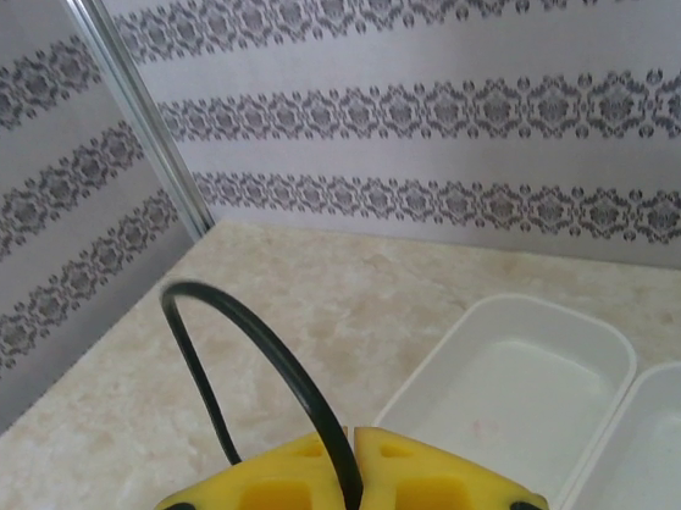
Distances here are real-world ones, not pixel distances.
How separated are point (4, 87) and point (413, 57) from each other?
0.538 metres

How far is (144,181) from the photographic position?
0.843 metres

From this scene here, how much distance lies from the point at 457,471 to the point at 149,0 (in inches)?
30.34

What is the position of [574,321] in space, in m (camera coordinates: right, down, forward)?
(0.232, 0.066, 0.471)

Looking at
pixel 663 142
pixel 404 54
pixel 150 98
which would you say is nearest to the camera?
pixel 663 142

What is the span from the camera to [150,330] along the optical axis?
2.386 feet

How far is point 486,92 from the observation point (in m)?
0.542

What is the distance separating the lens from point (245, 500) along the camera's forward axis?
0.220ft

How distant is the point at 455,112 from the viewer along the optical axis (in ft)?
1.883

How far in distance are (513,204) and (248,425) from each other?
423mm

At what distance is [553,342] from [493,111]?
0.872ft

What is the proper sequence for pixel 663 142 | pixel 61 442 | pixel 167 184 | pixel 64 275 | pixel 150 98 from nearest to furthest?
pixel 663 142 < pixel 61 442 < pixel 64 275 < pixel 150 98 < pixel 167 184

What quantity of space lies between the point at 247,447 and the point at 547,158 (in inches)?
18.60

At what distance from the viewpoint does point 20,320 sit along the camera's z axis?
68.7 cm

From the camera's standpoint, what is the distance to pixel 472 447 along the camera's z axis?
0.454 meters

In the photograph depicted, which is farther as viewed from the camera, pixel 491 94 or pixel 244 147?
pixel 244 147

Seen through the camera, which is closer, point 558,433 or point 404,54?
point 558,433

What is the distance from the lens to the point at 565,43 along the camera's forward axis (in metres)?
0.475

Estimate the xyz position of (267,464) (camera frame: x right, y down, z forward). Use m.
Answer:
(-0.011, 0.033, 0.073)

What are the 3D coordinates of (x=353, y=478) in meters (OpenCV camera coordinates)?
(0.002, 0.032, 0.068)

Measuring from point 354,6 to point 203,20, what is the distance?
0.231 metres

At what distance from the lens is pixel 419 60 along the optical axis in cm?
55.5

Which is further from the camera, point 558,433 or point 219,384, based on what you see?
point 219,384
